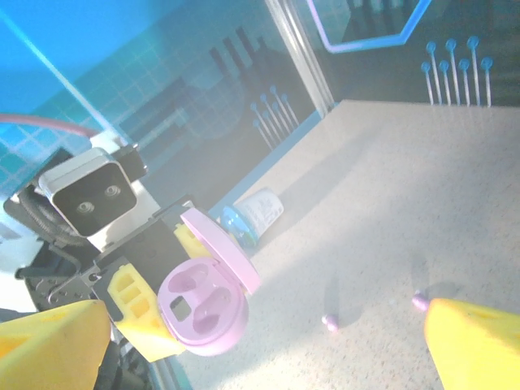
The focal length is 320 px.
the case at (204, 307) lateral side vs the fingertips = left
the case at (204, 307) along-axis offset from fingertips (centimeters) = 5.1
